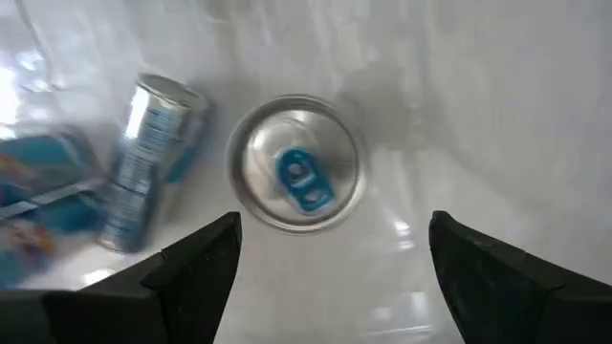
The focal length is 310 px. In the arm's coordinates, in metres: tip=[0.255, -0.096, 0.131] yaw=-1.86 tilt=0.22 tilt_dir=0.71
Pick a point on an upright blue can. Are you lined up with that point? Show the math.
Upright blue can: pixel (297, 177)
Where the gripper would land: (355, 158)
Gap right in the image ≈ -0.046 m
Gap up in the image ≈ -0.017 m
Image right, in the arm's axes = (cos(yaw), sin(yaw)) = (cos(-1.86), sin(-1.86)) = (-0.285, -0.958)
Image up, in the arm's axes = (-sin(yaw), cos(yaw)) = (0.958, -0.285)
Move = gap right * image right + gap up * image up = -0.046 * (-0.285, -0.958) + (-0.017) * (0.958, -0.285) = (-0.003, 0.049) m
Goal = tip + move = (0.255, -0.096) + (-0.003, 0.049) = (0.252, -0.047) m
Length of the move = sqrt((-0.003)^2 + 0.049^2) = 0.049 m
Lined up (within 0.02 m)? 0.049 >= 0.02, so no
